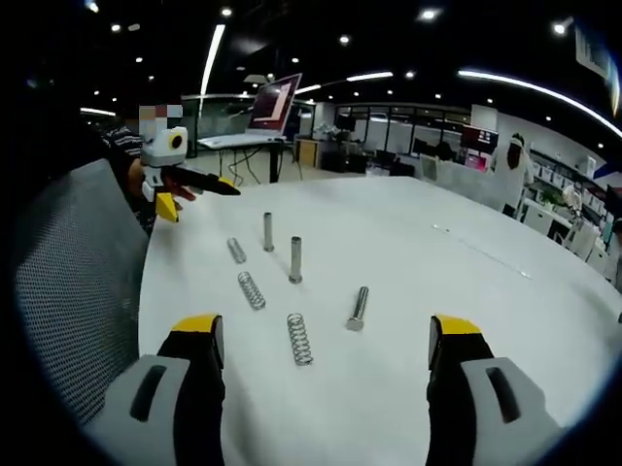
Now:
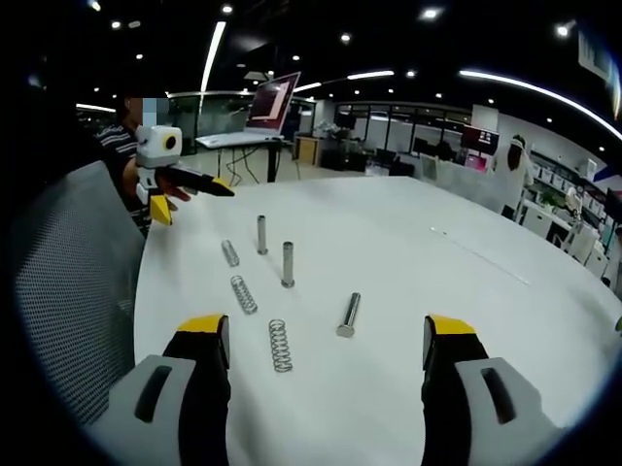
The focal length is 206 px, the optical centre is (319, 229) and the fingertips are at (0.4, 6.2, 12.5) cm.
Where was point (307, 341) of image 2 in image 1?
[317, 335]
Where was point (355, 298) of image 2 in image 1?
[363, 292]
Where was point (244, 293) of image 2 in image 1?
[252, 289]
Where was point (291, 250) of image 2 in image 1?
[299, 246]
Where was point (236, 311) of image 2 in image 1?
[244, 307]
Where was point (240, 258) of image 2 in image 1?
[247, 255]
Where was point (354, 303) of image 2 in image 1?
[362, 297]
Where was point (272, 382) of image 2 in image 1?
[279, 379]
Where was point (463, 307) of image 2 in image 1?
[466, 303]
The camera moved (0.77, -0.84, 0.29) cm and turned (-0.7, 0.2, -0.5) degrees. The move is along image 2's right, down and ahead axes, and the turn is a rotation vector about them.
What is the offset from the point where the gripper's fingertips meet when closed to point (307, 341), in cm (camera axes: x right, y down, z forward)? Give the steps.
Same point in image 1: (317, 335)
Lens distortion: too large to triangulate
Estimated depth ≈ 17.6 cm
Right of the camera ≈ -1.1 cm
Down from the camera ≈ 10.7 cm
Offset = (right, down, depth) - fingertips = (-1.1, 10.7, 17.6) - (0.4, 6.2, 12.5) = (-1.5, 4.5, 5.1) cm
Would the fingertips close on that exact spot? no
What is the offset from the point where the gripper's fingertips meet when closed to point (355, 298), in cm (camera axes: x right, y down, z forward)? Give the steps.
Same point in image 1: (363, 292)
Lens distortion: small
With the camera's turn undone = (363, 292) rotated by (0.7, -0.2, 0.5) degrees = (362, 290)
Parallax in y = 290 - 298 = -8 px, too small to triangulate
Estimated depth ≈ 22.7 cm
Right of the camera ≈ 4.2 cm
Down from the camera ≈ 8.0 cm
Offset = (right, down, depth) - fingertips = (4.2, 8.0, 22.7) - (0.4, 6.2, 12.5) = (3.8, 1.8, 10.2) cm
Would the fingertips close on that exact spot? no
